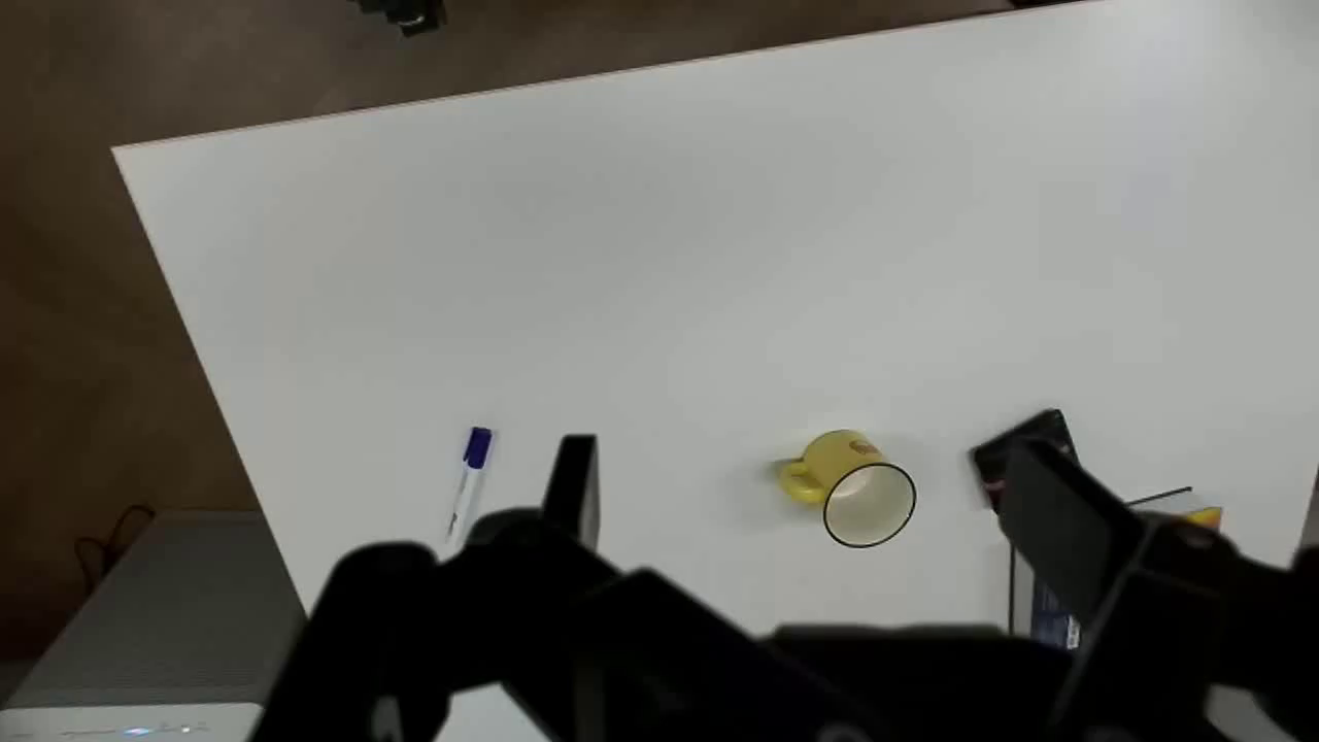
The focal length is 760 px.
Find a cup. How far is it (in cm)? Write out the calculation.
Pixel: (840, 477)
Edge pixels: (807, 445), (897, 532)
Apparent size = √((897 - 807)² + (532 - 445)²) = 125 px
True size ≈ 12.2 cm
Distance = focal length × true size / apparent size = 760 × 12.2 / 125 = 74.2 cm
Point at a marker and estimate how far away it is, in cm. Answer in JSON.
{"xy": [478, 441], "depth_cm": 71.8}
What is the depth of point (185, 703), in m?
1.041
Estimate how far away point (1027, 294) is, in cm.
76.7
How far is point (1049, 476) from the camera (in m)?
0.141
